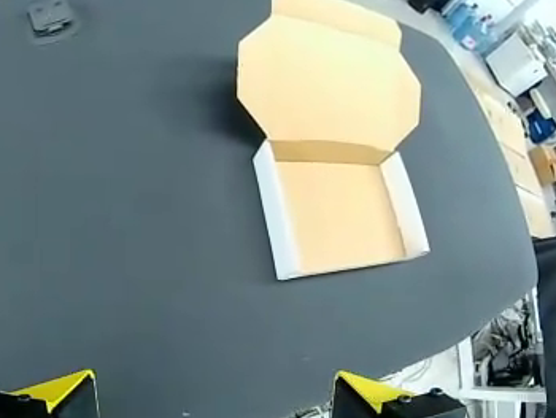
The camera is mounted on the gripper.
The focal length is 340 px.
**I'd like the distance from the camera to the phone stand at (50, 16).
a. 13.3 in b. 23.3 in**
a

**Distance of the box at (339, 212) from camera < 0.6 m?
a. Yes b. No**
a

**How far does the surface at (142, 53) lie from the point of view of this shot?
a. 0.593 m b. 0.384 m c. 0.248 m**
b

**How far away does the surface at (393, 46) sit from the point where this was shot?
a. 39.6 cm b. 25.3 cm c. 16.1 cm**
a

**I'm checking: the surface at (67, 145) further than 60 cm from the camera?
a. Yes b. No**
b

